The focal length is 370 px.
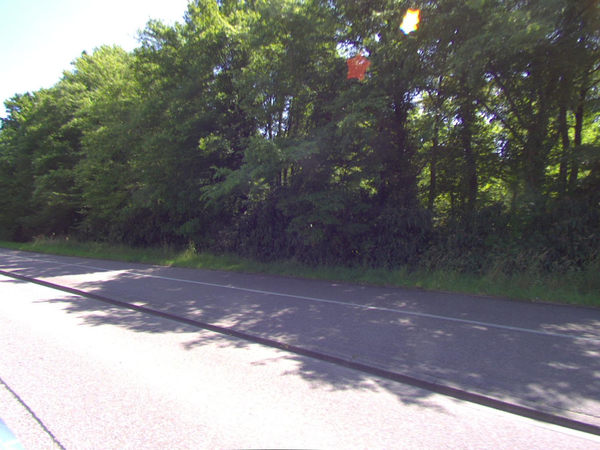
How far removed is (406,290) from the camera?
869 centimetres

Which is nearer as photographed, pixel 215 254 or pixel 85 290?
pixel 85 290

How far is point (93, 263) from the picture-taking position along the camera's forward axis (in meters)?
18.0

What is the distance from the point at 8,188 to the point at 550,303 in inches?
1915

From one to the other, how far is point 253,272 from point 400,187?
6823mm

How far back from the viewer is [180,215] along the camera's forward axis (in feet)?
59.5

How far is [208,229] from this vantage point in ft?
68.8

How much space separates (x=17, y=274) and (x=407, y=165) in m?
15.1

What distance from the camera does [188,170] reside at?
17.2 m

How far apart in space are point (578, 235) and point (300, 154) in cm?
724

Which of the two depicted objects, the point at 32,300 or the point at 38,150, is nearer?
the point at 32,300

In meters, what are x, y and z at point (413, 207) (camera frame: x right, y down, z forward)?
(3.63, -0.53, 12.31)

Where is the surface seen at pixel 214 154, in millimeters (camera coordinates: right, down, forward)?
(-3656, -2938, 15827)

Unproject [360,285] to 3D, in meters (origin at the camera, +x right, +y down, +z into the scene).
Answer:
(1.50, 1.47, 9.44)

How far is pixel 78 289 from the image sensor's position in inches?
390

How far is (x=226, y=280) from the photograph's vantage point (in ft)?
35.8

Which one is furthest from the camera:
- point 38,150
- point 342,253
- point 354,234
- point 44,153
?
point 38,150

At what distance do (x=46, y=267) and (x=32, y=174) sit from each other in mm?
16900

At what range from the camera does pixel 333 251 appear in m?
12.9

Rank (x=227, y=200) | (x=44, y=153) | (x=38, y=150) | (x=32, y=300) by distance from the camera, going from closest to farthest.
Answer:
(x=32, y=300)
(x=227, y=200)
(x=44, y=153)
(x=38, y=150)

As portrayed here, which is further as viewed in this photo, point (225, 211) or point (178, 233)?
point (225, 211)

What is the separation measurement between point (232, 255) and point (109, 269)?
5.15m

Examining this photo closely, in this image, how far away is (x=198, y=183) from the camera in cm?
1642
